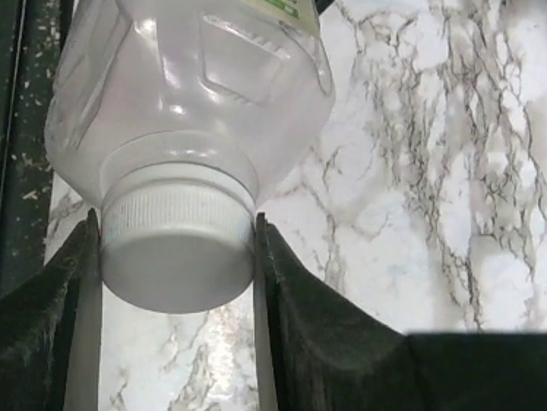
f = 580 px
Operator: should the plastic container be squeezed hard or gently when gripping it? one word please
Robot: gently
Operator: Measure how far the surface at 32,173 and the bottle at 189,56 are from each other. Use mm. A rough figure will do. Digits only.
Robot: 286
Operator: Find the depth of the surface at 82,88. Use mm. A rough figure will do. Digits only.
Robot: 146
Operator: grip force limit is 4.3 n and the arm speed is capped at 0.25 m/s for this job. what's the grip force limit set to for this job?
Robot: the grip force limit is 4.3 n.
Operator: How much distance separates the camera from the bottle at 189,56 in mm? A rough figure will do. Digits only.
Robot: 143
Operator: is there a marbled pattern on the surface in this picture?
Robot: yes, the surface has a marbled pattern with dark veins.
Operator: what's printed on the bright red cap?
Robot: the cap is white, not red.
